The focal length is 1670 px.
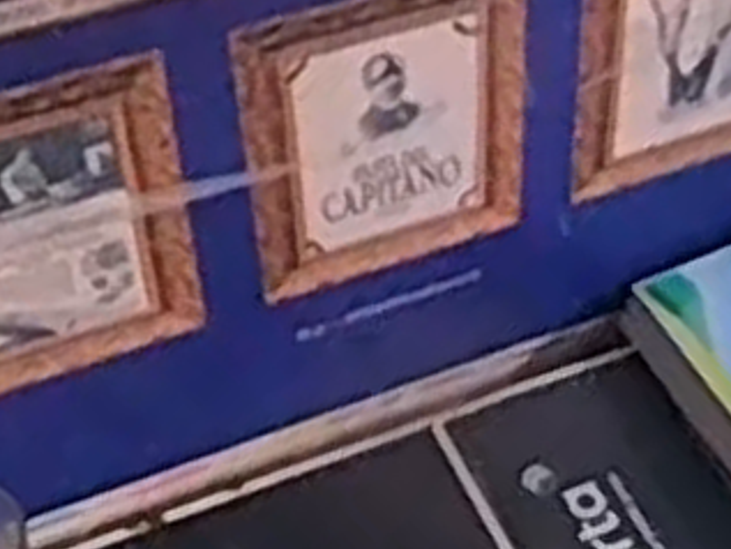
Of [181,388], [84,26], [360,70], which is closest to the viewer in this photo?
[84,26]

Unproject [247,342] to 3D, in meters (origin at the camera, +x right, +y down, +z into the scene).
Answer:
(-0.051, 0.030, 0.744)

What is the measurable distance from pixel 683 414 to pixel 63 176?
311 millimetres

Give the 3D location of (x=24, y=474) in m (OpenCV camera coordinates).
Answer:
(-0.143, 0.085, 0.724)

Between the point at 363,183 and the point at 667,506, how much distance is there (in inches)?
8.04

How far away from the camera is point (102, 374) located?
72.5cm

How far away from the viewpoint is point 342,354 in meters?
0.771

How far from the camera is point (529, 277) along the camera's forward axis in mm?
782

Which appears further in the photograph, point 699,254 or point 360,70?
point 699,254

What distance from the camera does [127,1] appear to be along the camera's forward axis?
60.3cm

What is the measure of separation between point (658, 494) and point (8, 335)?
0.293 metres

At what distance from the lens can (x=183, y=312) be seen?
0.714 m

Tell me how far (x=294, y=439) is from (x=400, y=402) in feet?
0.177

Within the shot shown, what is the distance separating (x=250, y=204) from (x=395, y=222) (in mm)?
69

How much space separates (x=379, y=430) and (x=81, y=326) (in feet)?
0.546

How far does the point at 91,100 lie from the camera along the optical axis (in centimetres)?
62.7

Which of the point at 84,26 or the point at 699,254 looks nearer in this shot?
the point at 84,26

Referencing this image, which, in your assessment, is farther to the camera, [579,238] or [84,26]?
[579,238]

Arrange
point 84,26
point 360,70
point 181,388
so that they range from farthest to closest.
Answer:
1. point 181,388
2. point 360,70
3. point 84,26

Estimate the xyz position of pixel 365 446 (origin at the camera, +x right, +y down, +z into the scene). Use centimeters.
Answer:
(0.0, 8.0, 78.2)

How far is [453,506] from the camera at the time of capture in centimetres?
75.2

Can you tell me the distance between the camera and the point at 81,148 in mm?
639

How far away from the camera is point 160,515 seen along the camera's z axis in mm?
763
